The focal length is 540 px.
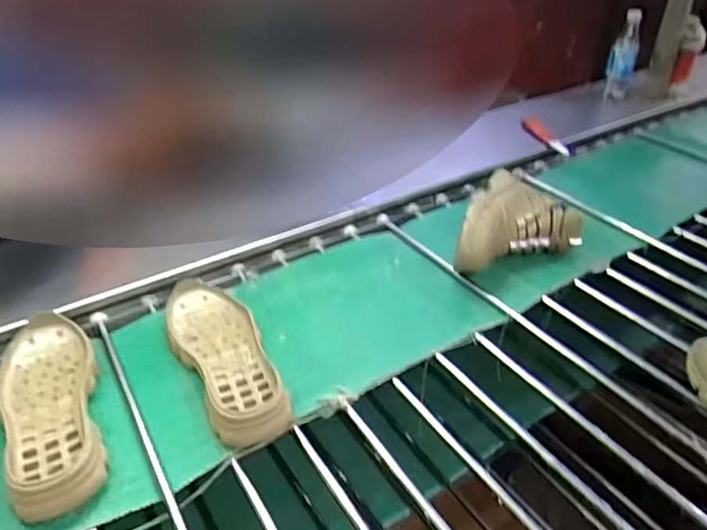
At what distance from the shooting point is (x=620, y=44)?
1.335 metres

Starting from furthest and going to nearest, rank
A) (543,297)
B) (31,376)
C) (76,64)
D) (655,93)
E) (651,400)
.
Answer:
(655,93) > (76,64) > (543,297) > (651,400) > (31,376)

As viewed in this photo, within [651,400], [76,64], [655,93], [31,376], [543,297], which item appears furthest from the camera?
[655,93]

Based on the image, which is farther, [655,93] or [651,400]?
[655,93]

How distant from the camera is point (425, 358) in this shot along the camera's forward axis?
68.1 cm

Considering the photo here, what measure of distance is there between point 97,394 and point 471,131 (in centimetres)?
105.6

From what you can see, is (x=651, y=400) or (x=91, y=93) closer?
(x=651, y=400)

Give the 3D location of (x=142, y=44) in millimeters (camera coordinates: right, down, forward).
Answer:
(-359, -376, 921)

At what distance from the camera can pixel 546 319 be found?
2.857 feet

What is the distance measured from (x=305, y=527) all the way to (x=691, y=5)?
1337mm

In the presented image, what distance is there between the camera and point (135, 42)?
0.917 meters

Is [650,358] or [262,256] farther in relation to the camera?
[262,256]

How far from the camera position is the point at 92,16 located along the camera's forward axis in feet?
2.889

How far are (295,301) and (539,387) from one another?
0.346 meters

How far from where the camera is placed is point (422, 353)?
27.08 inches

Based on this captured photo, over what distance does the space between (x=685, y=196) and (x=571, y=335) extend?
1.293 feet

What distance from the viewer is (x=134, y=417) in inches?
24.54

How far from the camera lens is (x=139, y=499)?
542mm

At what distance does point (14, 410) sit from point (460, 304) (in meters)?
0.564

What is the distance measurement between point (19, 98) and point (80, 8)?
17.5 centimetres

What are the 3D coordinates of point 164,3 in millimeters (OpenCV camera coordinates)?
(-319, -441, 912)

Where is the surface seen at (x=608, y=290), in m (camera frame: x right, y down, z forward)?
(0.399, 0.040, 0.848)

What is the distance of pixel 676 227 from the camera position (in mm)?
948
